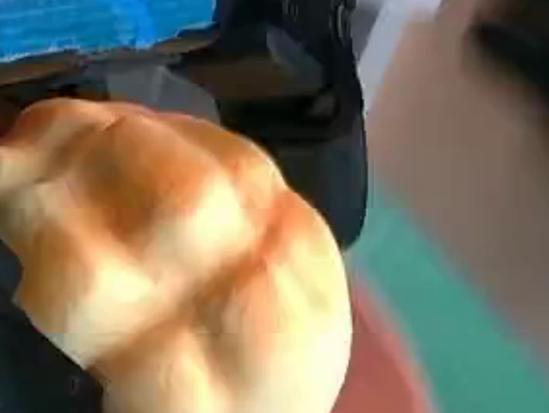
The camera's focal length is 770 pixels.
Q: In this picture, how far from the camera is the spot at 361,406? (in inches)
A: 9.3 in from the camera.
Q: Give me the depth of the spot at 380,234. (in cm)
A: Estimated at 46.9 cm.
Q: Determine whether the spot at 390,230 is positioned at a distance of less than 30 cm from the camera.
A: No.
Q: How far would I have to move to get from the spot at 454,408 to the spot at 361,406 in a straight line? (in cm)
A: Straight line: 14.6 cm.
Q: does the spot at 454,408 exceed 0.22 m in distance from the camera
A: Yes.
